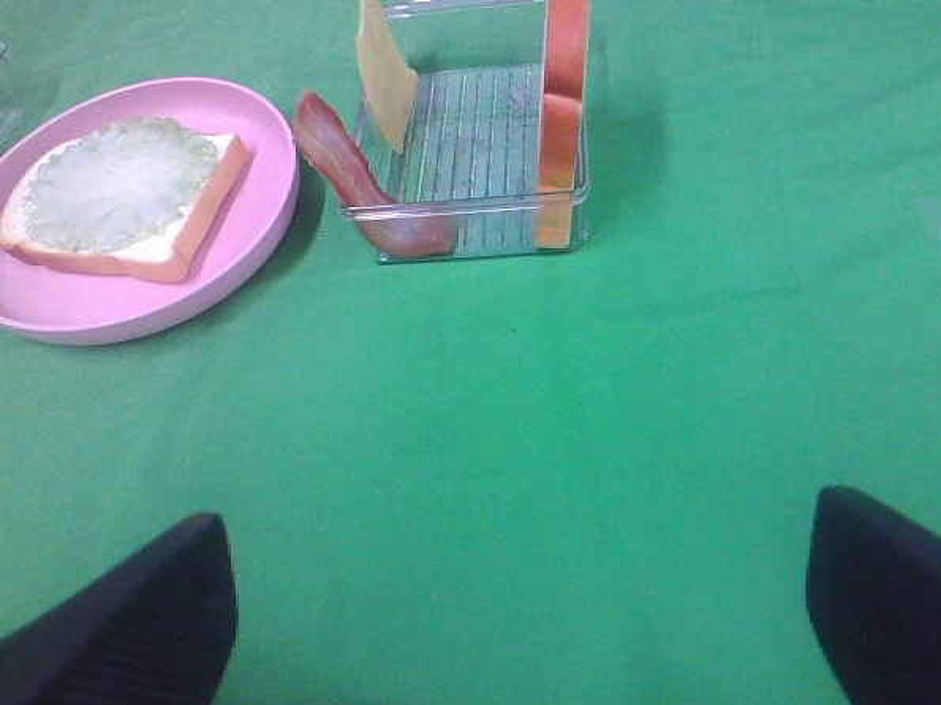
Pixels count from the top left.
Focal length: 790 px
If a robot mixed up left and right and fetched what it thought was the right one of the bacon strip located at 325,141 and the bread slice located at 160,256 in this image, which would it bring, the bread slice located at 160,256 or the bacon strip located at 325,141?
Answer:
the bread slice
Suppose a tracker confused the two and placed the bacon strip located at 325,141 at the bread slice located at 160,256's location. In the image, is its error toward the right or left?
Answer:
left
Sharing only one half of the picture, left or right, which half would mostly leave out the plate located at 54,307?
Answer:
right
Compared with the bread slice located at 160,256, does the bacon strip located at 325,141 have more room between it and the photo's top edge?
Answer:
no
